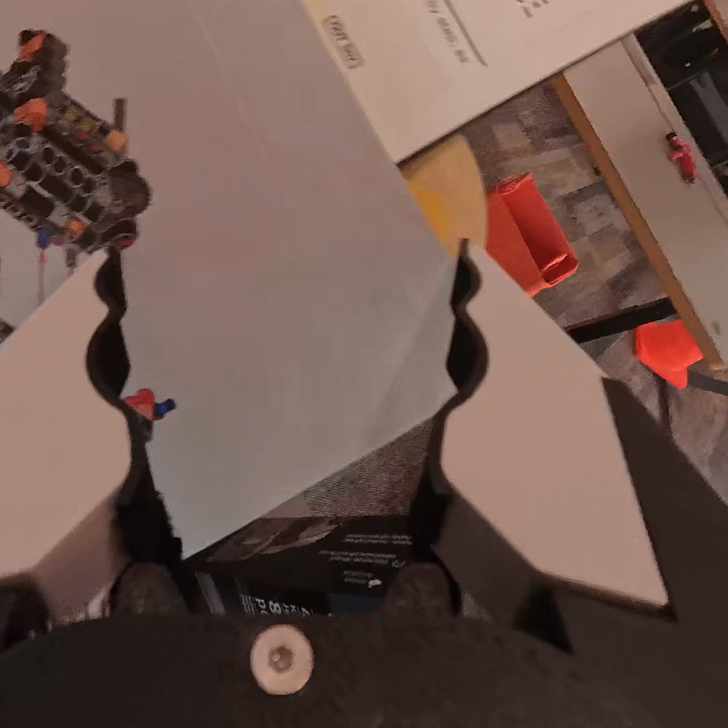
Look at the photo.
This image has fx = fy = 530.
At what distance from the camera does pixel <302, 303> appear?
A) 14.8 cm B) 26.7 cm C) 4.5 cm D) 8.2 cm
A)
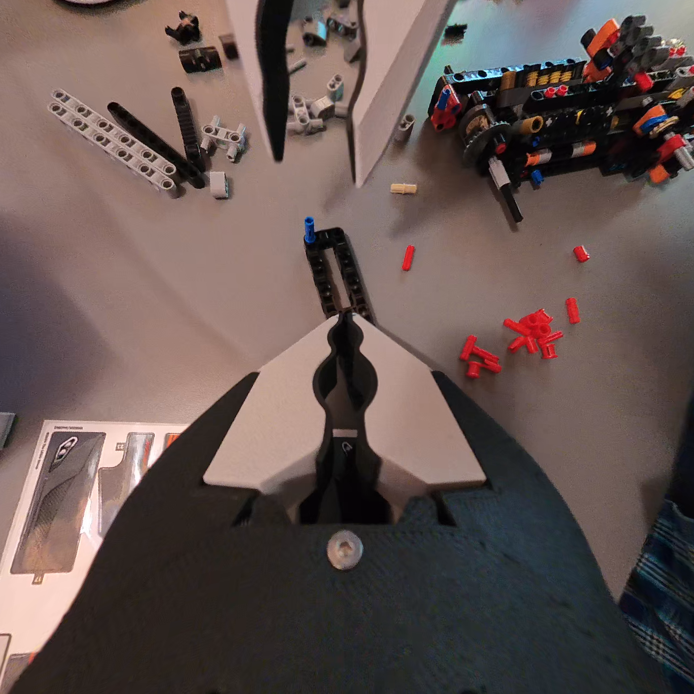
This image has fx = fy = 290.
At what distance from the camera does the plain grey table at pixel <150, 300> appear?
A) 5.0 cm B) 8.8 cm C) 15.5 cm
C)
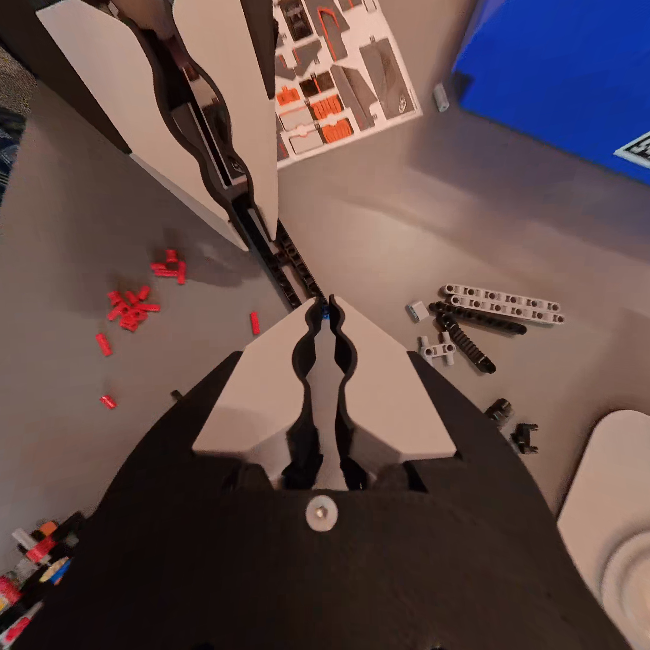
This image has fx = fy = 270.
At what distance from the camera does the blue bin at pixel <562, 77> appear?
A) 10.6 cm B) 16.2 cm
B)
